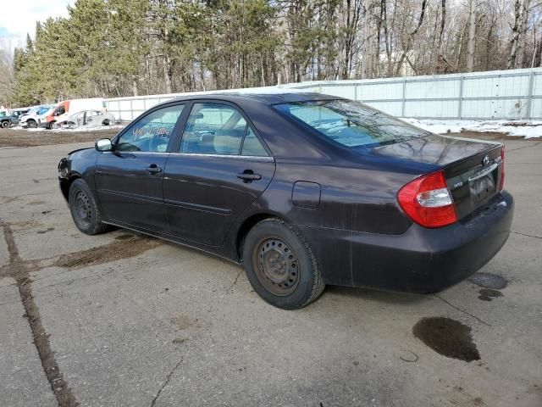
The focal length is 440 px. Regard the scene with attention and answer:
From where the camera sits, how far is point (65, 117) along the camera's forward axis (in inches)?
1233

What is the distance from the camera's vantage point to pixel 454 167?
2803 mm

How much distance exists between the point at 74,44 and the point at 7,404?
54772 millimetres

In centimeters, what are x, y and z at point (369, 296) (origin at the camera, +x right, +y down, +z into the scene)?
(79, 74, 353)

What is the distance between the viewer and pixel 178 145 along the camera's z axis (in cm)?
395

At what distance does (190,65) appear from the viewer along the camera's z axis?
40.4 m

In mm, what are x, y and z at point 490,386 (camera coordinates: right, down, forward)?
(1196, 994, 2412)

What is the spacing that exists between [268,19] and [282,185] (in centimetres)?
3008

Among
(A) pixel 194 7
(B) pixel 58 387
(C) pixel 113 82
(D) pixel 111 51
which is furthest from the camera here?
(C) pixel 113 82

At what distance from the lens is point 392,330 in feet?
9.93

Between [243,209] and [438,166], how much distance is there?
1.41m

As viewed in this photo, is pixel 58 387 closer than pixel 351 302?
Yes

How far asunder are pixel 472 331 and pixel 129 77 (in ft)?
162

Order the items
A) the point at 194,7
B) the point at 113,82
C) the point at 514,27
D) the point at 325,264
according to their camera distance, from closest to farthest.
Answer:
the point at 325,264, the point at 514,27, the point at 194,7, the point at 113,82

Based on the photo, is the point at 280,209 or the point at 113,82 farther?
the point at 113,82

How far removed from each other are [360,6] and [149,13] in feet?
55.9

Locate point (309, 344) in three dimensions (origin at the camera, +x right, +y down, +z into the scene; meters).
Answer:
(0.25, 0.92, 2.88)

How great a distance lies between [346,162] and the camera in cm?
288

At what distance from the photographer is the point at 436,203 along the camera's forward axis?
2.66 metres

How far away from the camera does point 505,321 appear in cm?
306

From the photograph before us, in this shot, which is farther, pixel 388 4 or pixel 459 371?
pixel 388 4

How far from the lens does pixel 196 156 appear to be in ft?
12.3

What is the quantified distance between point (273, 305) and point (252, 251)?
444 millimetres
